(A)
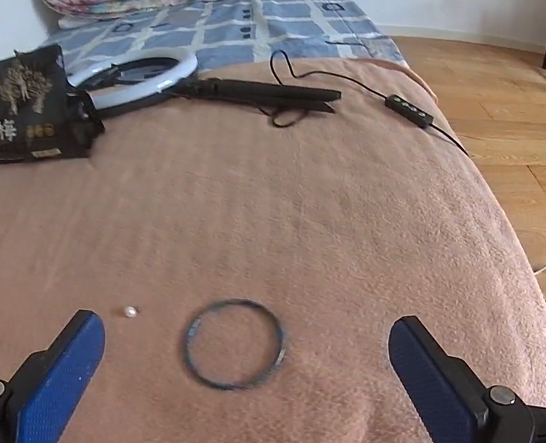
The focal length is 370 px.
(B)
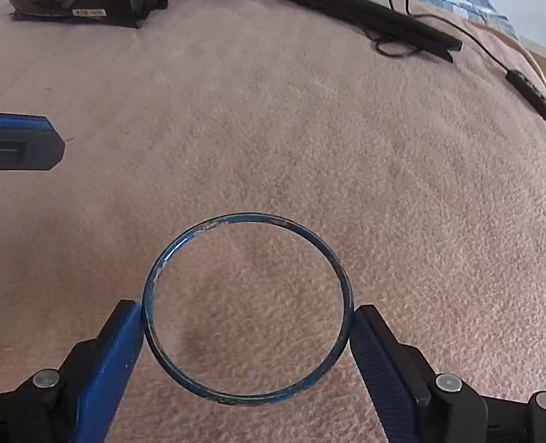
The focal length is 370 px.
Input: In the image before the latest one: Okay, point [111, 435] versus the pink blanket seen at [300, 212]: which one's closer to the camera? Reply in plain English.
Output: Point [111, 435] is in front.
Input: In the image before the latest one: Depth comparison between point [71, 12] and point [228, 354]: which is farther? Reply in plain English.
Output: My answer is point [71, 12].
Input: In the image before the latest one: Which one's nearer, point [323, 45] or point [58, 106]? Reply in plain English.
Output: Point [58, 106] is in front.
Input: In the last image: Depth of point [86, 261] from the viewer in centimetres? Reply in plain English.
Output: 16.5 cm, roughly.
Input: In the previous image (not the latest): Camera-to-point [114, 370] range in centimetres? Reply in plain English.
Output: Somewhere near 23.8 cm.
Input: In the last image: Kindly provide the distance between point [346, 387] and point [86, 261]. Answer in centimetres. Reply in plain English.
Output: Best guess: 13.4 cm.
